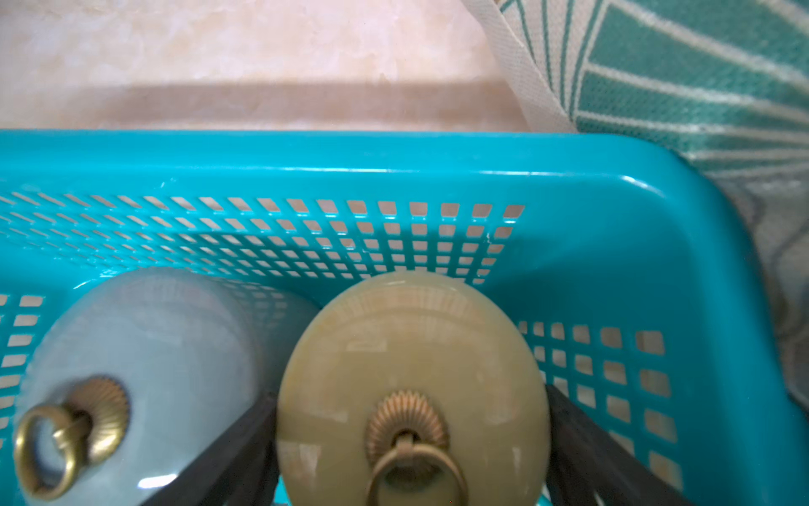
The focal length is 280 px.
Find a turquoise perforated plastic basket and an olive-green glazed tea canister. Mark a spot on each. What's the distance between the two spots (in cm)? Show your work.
Turquoise perforated plastic basket: pixel (394, 161), depth ≈ 8.8 cm
Olive-green glazed tea canister: pixel (412, 351), depth ≈ 7.7 cm
Offset in the image plane ≈ 5.1 cm
Depth offset = 8.8 − 7.7 = 1.1 cm
Distance = √(offset in the image plane² + depth offset²) = √(5.1² + 1.1²) = 5.2 cm
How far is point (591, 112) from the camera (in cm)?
9.9
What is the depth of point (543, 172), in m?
0.08
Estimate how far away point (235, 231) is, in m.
0.13
